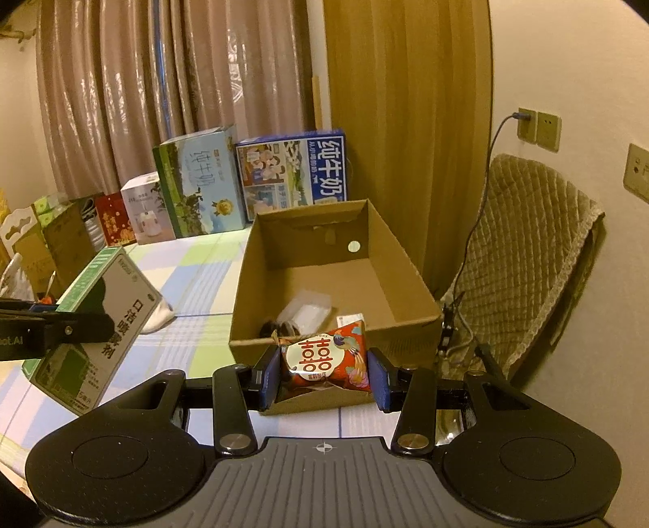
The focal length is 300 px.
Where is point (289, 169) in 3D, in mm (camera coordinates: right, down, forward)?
(-83, -278, 723)

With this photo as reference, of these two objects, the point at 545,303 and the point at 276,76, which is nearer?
the point at 545,303

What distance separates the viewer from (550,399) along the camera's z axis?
60.0cm

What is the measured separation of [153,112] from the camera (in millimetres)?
1302

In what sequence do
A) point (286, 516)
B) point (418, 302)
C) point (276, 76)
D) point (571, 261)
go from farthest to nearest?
point (276, 76)
point (571, 261)
point (418, 302)
point (286, 516)

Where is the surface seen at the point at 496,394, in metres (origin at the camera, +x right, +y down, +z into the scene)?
(0.052, 0.034, 0.076)

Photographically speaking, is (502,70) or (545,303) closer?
(545,303)

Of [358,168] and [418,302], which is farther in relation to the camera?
[358,168]

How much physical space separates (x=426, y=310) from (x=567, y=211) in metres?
0.44

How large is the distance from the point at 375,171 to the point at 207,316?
23.76 inches

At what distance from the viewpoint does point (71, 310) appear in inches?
5.49

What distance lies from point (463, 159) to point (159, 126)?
4.886 ft

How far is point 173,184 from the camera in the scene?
2.249ft

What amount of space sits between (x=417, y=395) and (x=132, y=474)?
0.07m

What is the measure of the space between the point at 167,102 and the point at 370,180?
4.061ft

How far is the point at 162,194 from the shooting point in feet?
2.29

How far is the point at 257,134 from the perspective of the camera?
1454 mm

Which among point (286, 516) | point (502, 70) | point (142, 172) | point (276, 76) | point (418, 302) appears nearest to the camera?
point (286, 516)

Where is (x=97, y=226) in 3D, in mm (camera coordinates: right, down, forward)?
(-1292, -314, 1373)

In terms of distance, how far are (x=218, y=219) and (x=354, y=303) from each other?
1.500 feet

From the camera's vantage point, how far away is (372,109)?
2.369ft

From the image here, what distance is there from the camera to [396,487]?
4.5 cm

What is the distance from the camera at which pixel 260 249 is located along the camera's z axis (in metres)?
0.54
